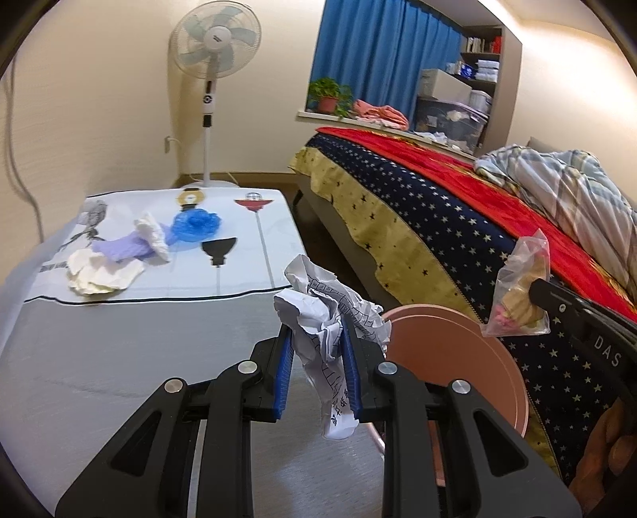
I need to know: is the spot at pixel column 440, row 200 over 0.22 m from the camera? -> yes
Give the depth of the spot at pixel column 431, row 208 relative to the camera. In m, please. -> Somewhere near 0.402 m.
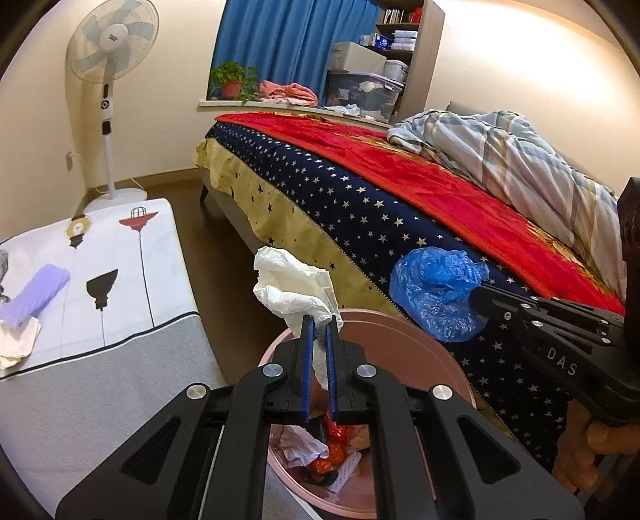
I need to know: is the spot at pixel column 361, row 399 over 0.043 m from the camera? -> yes
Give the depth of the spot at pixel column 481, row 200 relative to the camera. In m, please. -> Somewhere near 0.402 m.
